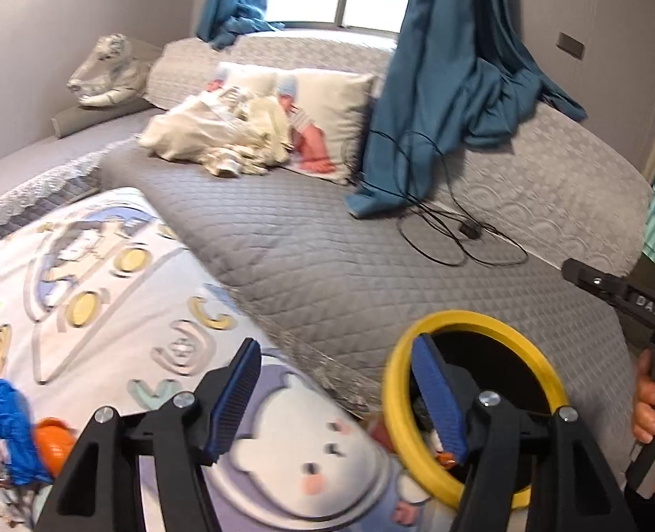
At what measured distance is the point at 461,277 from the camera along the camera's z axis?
1.987 feet

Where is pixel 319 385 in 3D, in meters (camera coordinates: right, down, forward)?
(-0.018, 0.244, 0.564)

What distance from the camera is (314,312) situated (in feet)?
1.706

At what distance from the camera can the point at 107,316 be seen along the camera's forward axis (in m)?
0.236

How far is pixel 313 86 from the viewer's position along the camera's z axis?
2.719ft

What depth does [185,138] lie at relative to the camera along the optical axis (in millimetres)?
777

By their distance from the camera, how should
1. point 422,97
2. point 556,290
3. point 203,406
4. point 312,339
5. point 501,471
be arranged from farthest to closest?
point 422,97 > point 556,290 > point 312,339 > point 203,406 > point 501,471

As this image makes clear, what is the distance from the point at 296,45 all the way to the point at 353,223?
91.7cm

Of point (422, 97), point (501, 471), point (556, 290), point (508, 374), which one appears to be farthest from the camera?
point (422, 97)

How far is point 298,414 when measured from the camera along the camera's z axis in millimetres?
216

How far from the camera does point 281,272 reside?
0.548m

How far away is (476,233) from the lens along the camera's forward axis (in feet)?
2.519

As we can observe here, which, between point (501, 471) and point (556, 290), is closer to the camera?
point (501, 471)

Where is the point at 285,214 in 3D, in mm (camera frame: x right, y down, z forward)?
(-99, -122, 678)

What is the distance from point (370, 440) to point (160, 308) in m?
0.239

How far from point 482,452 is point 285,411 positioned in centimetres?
19.0

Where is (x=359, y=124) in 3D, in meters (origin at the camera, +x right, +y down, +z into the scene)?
(0.096, -0.443, 0.835)

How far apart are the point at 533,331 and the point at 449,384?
1.909ft

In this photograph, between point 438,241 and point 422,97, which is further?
point 422,97

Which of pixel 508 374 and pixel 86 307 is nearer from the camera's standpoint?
pixel 86 307

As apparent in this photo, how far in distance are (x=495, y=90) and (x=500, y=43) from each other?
1.133 ft

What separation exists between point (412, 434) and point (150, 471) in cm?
22.0

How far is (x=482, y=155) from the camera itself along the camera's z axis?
2.486ft
